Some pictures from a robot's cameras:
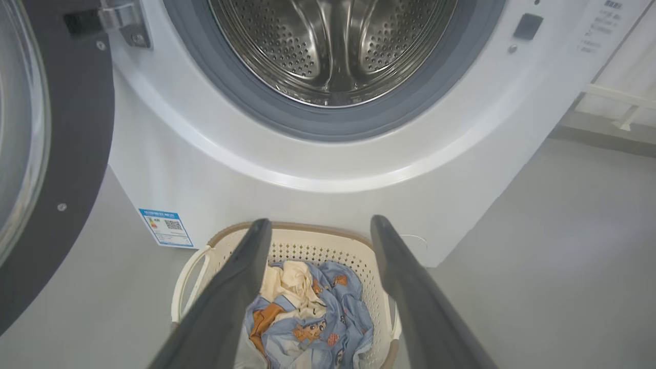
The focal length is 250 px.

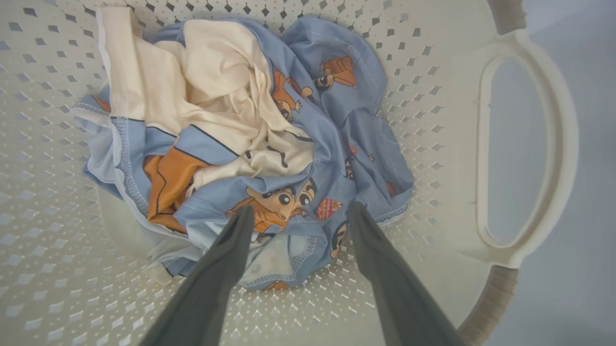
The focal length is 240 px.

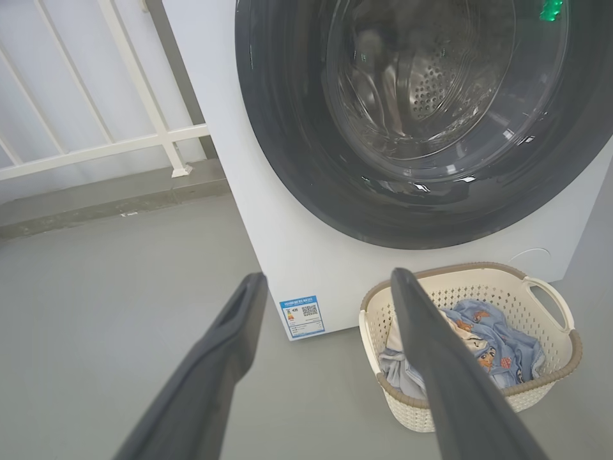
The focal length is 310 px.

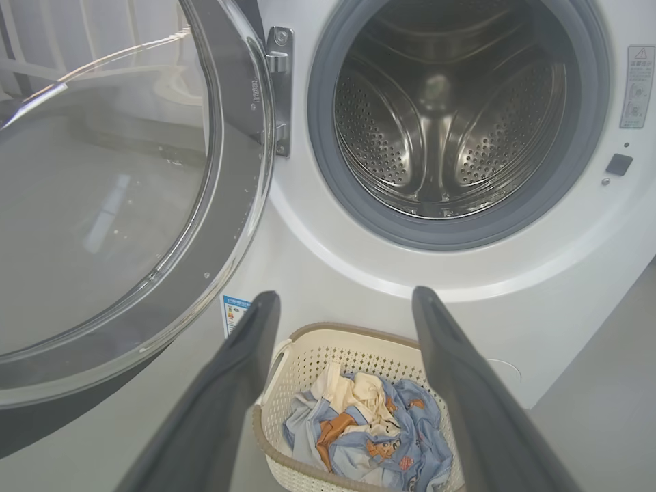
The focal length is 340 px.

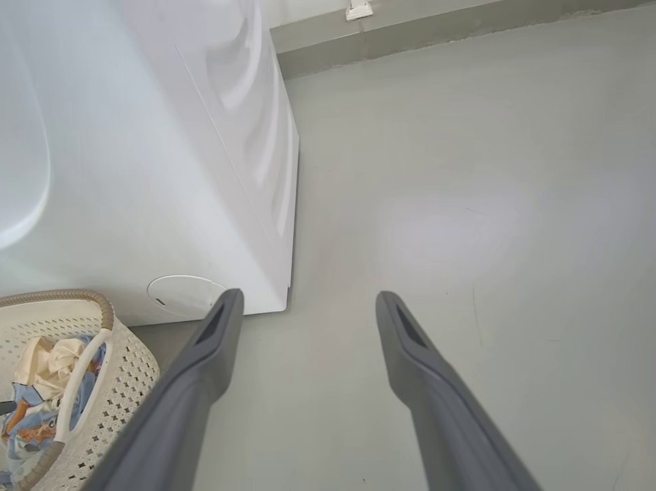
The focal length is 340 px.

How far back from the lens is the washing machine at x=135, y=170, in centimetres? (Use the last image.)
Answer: 24.7
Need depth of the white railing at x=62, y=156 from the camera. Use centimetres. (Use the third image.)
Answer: 108.6
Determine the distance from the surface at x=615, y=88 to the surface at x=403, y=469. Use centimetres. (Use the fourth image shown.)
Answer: 50.8
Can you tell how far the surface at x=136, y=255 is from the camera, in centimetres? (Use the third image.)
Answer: 97.3
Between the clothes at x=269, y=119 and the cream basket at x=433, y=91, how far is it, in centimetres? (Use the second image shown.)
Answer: 10.5
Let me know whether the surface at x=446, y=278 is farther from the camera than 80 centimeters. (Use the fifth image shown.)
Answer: Nope
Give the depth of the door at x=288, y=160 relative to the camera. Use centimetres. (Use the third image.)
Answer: 37.0
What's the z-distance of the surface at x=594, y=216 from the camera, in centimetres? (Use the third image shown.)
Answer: 74.5
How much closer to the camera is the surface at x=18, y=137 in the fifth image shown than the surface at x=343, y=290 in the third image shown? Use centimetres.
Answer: 30.4
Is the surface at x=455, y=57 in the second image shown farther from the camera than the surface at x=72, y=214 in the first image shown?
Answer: Nope
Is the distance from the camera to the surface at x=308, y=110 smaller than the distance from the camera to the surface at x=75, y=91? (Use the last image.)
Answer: Nope
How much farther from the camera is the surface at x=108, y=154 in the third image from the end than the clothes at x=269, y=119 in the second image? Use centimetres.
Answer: 95.8
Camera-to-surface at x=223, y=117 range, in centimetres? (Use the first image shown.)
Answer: 31.1
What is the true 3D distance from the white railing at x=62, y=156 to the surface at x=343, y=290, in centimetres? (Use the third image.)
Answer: 107.5
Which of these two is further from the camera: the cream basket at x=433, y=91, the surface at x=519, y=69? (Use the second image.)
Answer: cream basket at x=433, y=91
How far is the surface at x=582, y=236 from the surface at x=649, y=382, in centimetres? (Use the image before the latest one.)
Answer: 55.0
